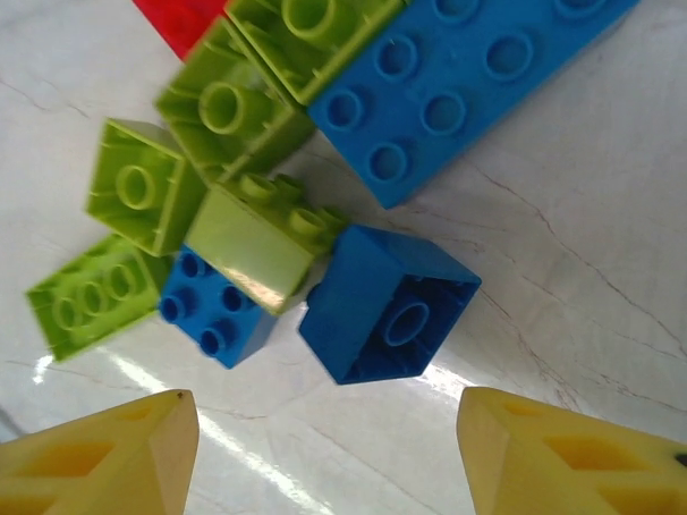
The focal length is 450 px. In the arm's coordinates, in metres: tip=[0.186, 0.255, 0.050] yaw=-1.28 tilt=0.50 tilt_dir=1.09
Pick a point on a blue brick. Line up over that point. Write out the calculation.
Blue brick: at (227, 324)
Where the gripper would land: (341, 392)
Error right in the picture ≈ -0.039 m
Error up in the picture ≈ 0.008 m
Picture right, in the arm's axes = (cos(yaw), sin(yaw)) = (cos(-1.28), sin(-1.28)) = (0.287, -0.958)
Picture up, in the arm's axes = (-sin(yaw), cos(yaw)) = (0.958, 0.287)
Move = error right * picture right + error up * picture up = -0.039 * (0.287, -0.958) + 0.008 * (0.958, 0.287) = (-0.004, 0.040) m
Target = tip + move = (0.186, 0.255) + (-0.004, 0.040) = (0.182, 0.295) m
Length of the move = sqrt((-0.004)^2 + 0.040^2) = 0.040 m
Lined up before the move (within 0.02 m)? 0.040 >= 0.02, so no
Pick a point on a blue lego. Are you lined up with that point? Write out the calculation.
Blue lego: at (393, 294)
Where the gripper would land: (341, 392)
Error right in the picture ≈ 0.013 m
Error up in the picture ≈ 0.024 m
Picture right, in the arm's axes = (cos(yaw), sin(yaw)) = (cos(-1.28), sin(-1.28)) = (0.287, -0.958)
Picture up, in the arm's axes = (-sin(yaw), cos(yaw)) = (0.958, 0.287)
Move = error right * picture right + error up * picture up = 0.013 * (0.287, -0.958) + 0.024 * (0.958, 0.287) = (0.027, -0.006) m
Target = tip + move = (0.186, 0.255) + (0.027, -0.006) = (0.213, 0.249) m
Length of the move = sqrt(0.027^2 + (-0.006)^2) = 0.028 m
Lined up (within 0.02 m)? 0.028 >= 0.02, so no
